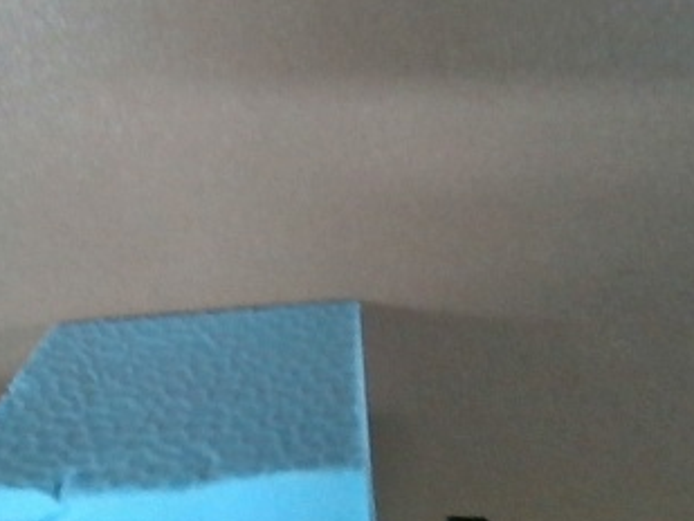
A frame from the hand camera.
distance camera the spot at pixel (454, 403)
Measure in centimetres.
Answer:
17.4 centimetres or so.
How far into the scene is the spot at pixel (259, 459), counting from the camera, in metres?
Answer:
Maybe 0.115 metres.
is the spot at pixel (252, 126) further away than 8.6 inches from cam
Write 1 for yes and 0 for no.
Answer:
0
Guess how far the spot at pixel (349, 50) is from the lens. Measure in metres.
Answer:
Roughly 0.151 metres.
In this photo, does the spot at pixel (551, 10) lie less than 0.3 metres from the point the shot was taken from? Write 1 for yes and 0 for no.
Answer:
1
